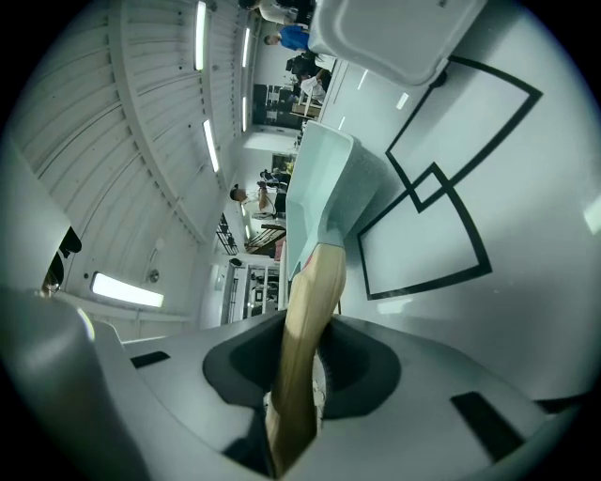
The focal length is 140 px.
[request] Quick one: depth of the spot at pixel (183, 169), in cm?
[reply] 220.2 cm.
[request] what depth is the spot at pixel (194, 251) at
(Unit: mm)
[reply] 3129 mm.
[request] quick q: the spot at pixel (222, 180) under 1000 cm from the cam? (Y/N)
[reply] Y.
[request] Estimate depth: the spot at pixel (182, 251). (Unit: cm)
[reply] 260.8 cm.
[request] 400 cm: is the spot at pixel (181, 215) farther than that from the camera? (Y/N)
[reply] N.
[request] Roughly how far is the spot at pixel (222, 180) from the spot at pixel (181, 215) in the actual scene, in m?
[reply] 2.230 m.
